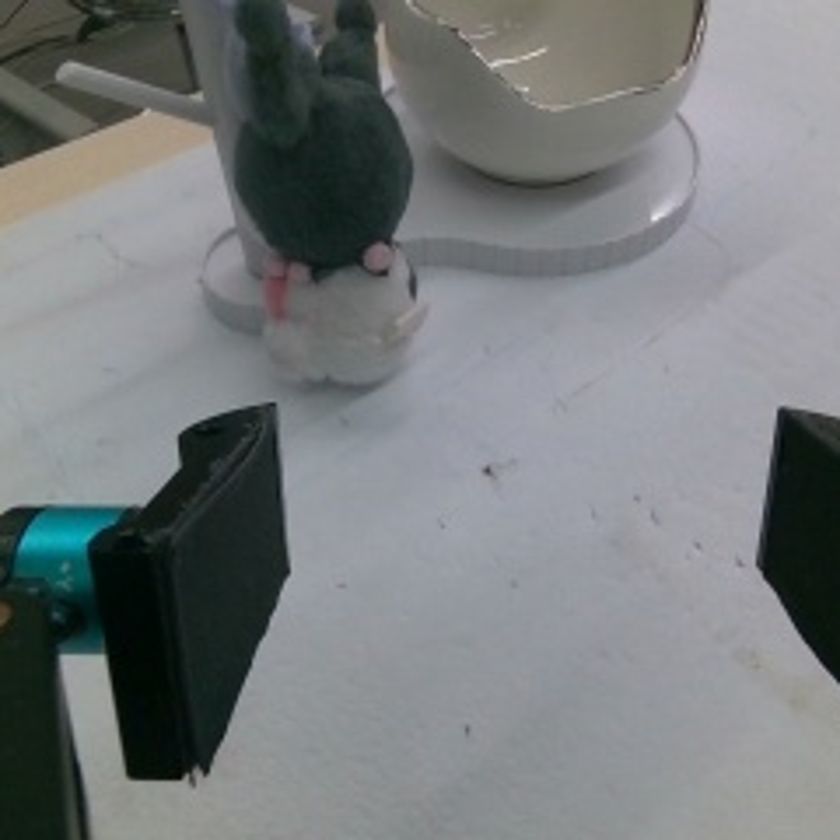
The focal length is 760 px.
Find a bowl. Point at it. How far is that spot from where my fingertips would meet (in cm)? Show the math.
Where the fingertips would meet: pixel (516, 470), depth ≈ 11.4 cm
Bowl: pixel (551, 78), depth ≈ 35.8 cm
Forward = object depth - fingertip depth = 35.8 - 11.4 = 24.4 cm
Right of the fingertips ≈ 3.7 cm
Down from the fingertips ≈ -16.9 cm
Distance = √(forward² + right² + down²) = √(24.4² + 3.7² + (-16.9)²) = 29.9 cm
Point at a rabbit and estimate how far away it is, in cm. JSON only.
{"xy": [323, 183], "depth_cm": 23.3}
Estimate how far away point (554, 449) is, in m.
0.274
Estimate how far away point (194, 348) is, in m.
0.302
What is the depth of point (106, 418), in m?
0.280
